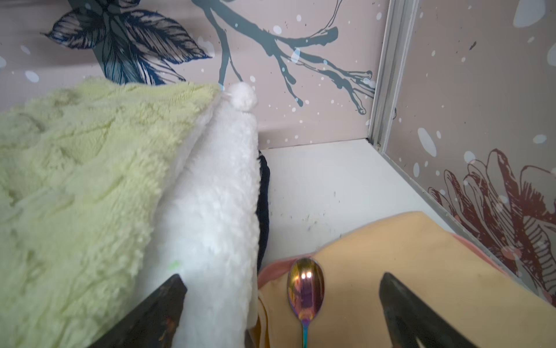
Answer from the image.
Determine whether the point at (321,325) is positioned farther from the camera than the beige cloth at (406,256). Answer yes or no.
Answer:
no
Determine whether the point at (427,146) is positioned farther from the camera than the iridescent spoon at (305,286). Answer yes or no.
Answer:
yes
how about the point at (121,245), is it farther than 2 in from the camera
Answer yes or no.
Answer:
yes
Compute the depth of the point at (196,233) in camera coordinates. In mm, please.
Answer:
Maybe 118 mm.
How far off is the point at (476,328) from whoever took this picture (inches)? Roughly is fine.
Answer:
About 7 in.
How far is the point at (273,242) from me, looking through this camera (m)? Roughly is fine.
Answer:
Approximately 0.28 m.
